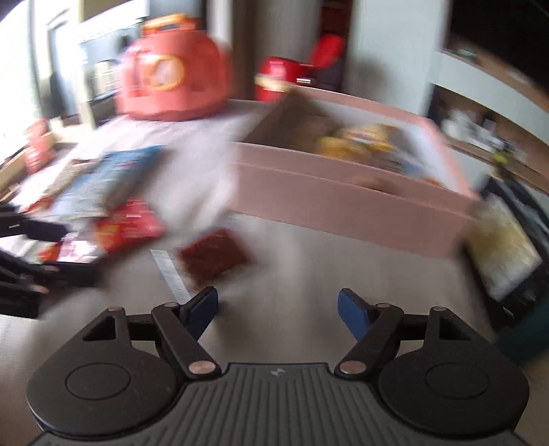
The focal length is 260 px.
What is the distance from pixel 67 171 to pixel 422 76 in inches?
58.23

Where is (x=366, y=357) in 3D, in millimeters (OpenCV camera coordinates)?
(24, 33, 59)

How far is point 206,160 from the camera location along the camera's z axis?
0.282 meters

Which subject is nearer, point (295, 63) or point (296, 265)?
point (296, 265)

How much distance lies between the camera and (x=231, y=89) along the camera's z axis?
387 mm

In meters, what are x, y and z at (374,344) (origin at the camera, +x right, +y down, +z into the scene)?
(0.028, 0.033, 0.065)

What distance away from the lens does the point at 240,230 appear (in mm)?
207

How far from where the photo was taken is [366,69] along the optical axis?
43.13 inches

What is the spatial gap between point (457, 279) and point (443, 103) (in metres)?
1.595

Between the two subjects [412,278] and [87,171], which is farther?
[87,171]

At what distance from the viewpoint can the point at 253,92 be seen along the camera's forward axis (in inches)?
46.21

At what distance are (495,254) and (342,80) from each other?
4.374ft

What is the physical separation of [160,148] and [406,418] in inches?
13.37

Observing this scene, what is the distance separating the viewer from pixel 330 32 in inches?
46.43

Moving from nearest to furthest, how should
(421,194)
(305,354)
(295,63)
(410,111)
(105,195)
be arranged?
(305,354)
(421,194)
(105,195)
(295,63)
(410,111)

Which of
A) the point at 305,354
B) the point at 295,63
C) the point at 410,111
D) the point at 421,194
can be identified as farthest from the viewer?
the point at 410,111

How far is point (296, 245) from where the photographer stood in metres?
0.199

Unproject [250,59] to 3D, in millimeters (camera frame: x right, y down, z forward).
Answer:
(-137, -863, 1064)

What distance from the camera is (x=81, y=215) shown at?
0.636 feet

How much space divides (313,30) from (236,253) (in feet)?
4.284

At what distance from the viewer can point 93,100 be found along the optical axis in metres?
1.143

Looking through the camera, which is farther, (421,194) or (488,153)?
(488,153)

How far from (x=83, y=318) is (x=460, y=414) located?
0.678 feet
